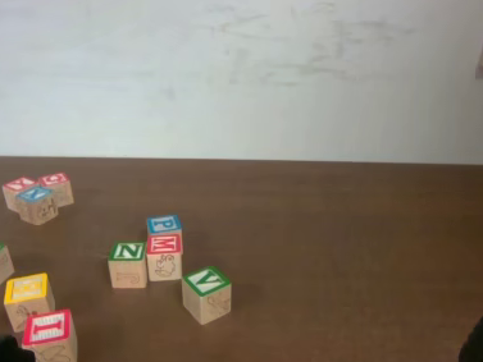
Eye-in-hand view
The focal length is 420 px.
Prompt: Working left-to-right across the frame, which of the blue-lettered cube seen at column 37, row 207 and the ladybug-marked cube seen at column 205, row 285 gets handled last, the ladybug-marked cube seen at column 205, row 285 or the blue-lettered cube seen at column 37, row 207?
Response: the ladybug-marked cube

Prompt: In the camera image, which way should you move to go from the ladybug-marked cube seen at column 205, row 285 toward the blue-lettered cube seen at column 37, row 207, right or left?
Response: left

